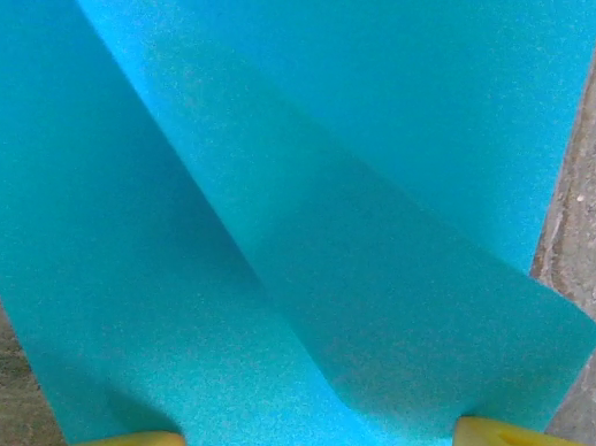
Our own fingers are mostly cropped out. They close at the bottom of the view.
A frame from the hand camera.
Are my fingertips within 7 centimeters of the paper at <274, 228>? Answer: yep
